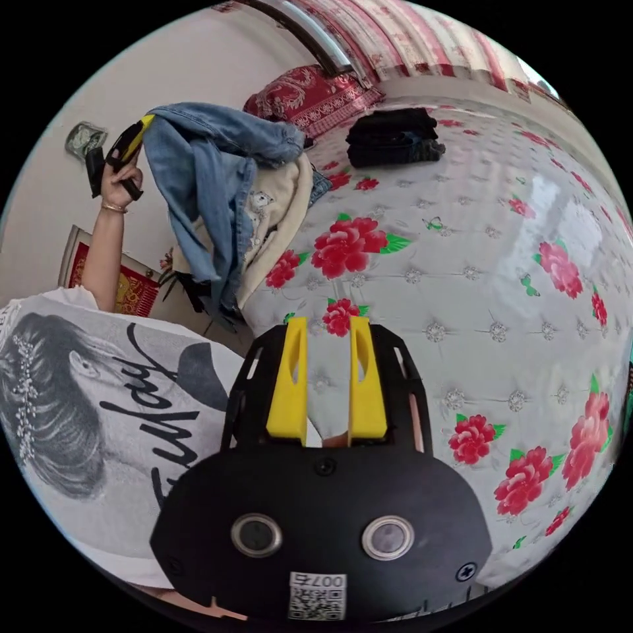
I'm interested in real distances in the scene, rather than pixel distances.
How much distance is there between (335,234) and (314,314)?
27.2cm

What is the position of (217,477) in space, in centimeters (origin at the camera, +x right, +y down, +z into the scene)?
(-3.1, 4.6, 3.9)

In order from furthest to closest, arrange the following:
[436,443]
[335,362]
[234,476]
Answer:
[335,362], [436,443], [234,476]

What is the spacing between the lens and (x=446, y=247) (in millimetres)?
358

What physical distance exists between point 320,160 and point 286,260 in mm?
772

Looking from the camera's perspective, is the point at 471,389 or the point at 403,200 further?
the point at 403,200

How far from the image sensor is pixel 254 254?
0.636 metres

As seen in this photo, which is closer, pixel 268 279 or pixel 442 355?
pixel 442 355

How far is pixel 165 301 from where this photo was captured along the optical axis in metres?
1.568

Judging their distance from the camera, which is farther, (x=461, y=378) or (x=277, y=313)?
(x=277, y=313)

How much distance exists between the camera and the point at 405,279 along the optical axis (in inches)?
15.14

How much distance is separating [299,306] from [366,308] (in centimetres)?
19.0

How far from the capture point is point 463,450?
0.726 ft

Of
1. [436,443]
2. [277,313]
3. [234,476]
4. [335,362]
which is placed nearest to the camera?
[234,476]

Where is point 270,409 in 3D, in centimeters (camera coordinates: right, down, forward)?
(-1.9, 3.3, 6.6)

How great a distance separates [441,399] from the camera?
0.904ft

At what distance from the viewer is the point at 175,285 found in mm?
1516

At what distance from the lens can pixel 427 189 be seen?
0.432m

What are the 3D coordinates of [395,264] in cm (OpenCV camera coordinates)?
(18.0, -14.3, 40.9)

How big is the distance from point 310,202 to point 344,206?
16.9 cm

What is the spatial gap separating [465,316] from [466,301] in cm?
3.5

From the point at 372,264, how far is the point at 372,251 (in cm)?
4.2

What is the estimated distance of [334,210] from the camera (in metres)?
0.588
